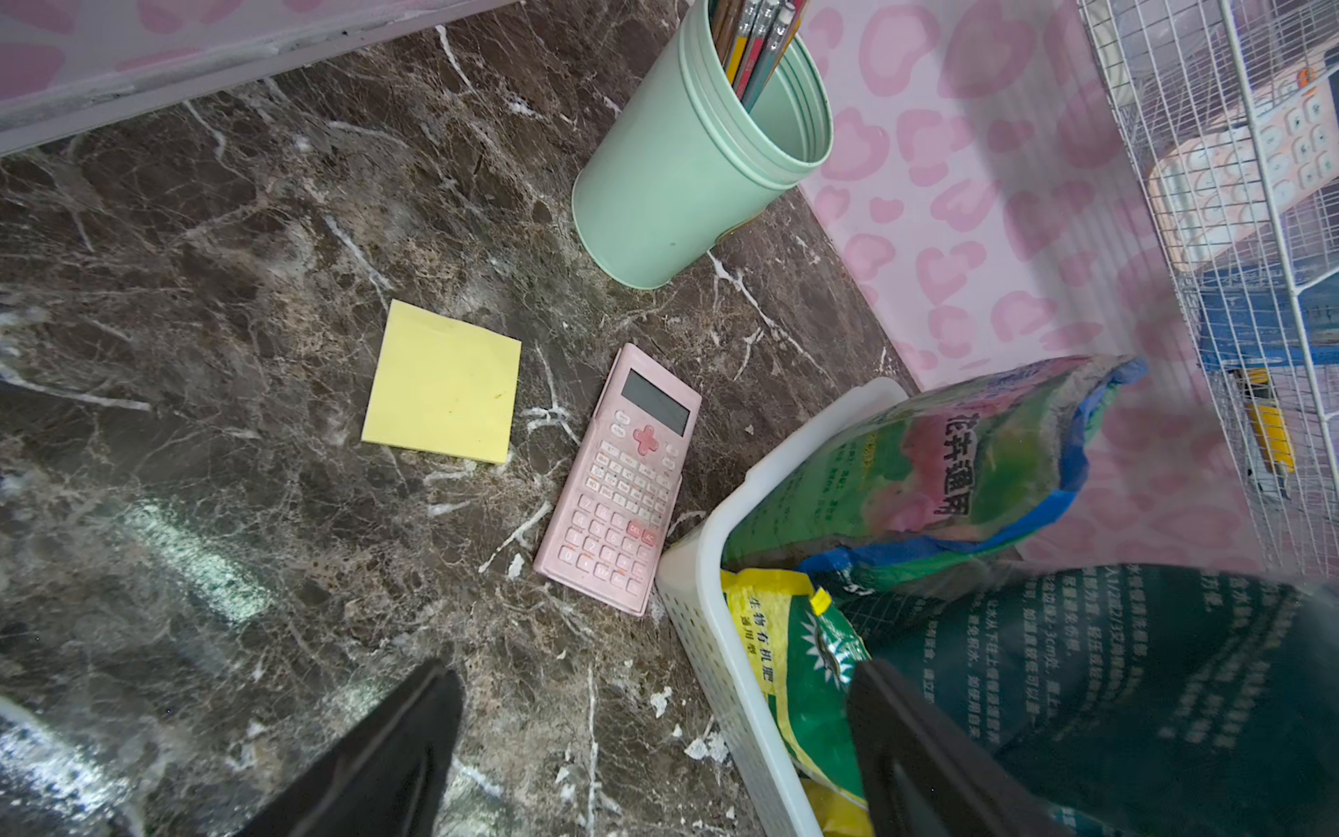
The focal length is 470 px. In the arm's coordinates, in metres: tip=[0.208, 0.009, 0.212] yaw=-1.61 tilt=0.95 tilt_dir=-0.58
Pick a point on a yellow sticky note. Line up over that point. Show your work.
Yellow sticky note: at (443, 385)
Going straight down, the gripper lands at: (434, 617)
Error right in the picture ~ -0.013 m
Error up in the picture ~ 0.118 m
Picture right, in the arm's axes = (cos(yaw), sin(yaw)) = (cos(-1.61), sin(-1.61)) = (-0.039, -0.999)
Picture up, in the arm's axes = (-sin(yaw), cos(yaw)) = (0.999, -0.039)
Move = error right * picture right + error up * picture up = -0.013 * (-0.039, -0.999) + 0.118 * (0.999, -0.039) = (0.118, 0.008) m
Target = tip + move = (0.208, 0.009) + (0.118, 0.008) = (0.326, 0.017) m
Length of the move = sqrt(0.118**2 + 0.008**2) = 0.118 m
Lined up already (within 0.02 m)? 0.118 >= 0.02, so no
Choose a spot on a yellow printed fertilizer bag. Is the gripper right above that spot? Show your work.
Yellow printed fertilizer bag: at (802, 643)
Going straight down, the gripper lands at: (434, 617)
Error right in the picture ~ 0.147 m
Error up in the picture ~ -0.011 m
Picture right, in the arm's axes = (cos(yaw), sin(yaw)) = (cos(-1.61), sin(-1.61)) = (-0.039, -0.999)
Picture up, in the arm's axes = (-sin(yaw), cos(yaw)) = (0.999, -0.039)
Move = error right * picture right + error up * picture up = 0.147 * (-0.039, -0.999) + (-0.011) * (0.999, -0.039) = (-0.017, -0.146) m
Target = tip + move = (0.208, 0.009) + (-0.017, -0.146) = (0.191, -0.137) m
Length of the move = sqrt((-0.017)**2 + (-0.146)**2) = 0.147 m
Lined up (within 0.02 m)? 0.147 >= 0.02, so no
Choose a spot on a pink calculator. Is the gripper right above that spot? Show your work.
Pink calculator: at (616, 503)
Going straight down, the gripper lands at: (434, 617)
Error right in the picture ~ 0.100 m
Error up in the picture ~ 0.062 m
Picture right, in the arm's axes = (cos(yaw), sin(yaw)) = (cos(-1.61), sin(-1.61)) = (-0.039, -0.999)
Picture up, in the arm's axes = (-sin(yaw), cos(yaw)) = (0.999, -0.039)
Move = error right * picture right + error up * picture up = 0.100 * (-0.039, -0.999) + 0.062 * (0.999, -0.039) = (0.058, -0.102) m
Target = tip + move = (0.208, 0.009) + (0.058, -0.102) = (0.266, -0.093) m
Length of the move = sqrt(0.058**2 + (-0.102)**2) = 0.117 m
Lined up (within 0.02 m)? 0.117 >= 0.02, so no
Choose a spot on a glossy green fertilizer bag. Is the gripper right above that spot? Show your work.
Glossy green fertilizer bag: at (946, 478)
Going straight down, the gripper lands at: (434, 617)
Error right in the picture ~ 0.166 m
Error up in the picture ~ 0.058 m
Picture right, in the arm's axes = (cos(yaw), sin(yaw)) = (cos(-1.61), sin(-1.61)) = (-0.039, -0.999)
Picture up, in the arm's axes = (-sin(yaw), cos(yaw)) = (0.999, -0.039)
Move = error right * picture right + error up * picture up = 0.166 * (-0.039, -0.999) + 0.058 * (0.999, -0.039) = (0.051, -0.168) m
Target = tip + move = (0.208, 0.009) + (0.051, -0.168) = (0.259, -0.159) m
Length of the move = sqrt(0.051**2 + (-0.168)**2) = 0.176 m
Lined up (within 0.02 m)? 0.176 >= 0.02, so no
